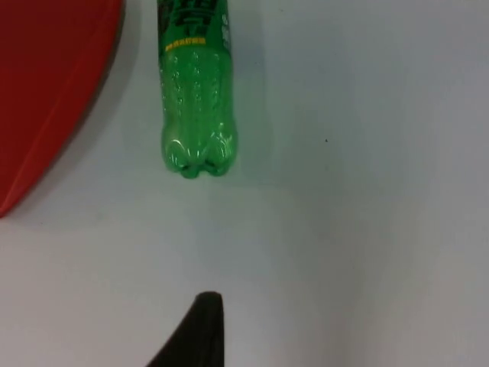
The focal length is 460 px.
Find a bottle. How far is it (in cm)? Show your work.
Pixel: (199, 141)
Endpoints: (162, 89), (232, 87)
Apparent size = sqrt((232 - 162)^2 + (89 - 87)^2) = 70 px
Physical size: about 5.9 cm
Depth = focal length * physical size / apparent size = 460 * 5.9 / 70 = 38.8 cm
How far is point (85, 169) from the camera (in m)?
0.426
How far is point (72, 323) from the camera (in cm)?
39.1
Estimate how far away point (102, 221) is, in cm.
41.3
